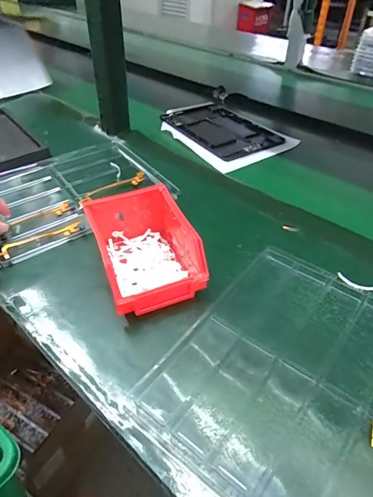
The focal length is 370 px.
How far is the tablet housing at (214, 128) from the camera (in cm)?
77.7
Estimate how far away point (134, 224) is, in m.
0.394
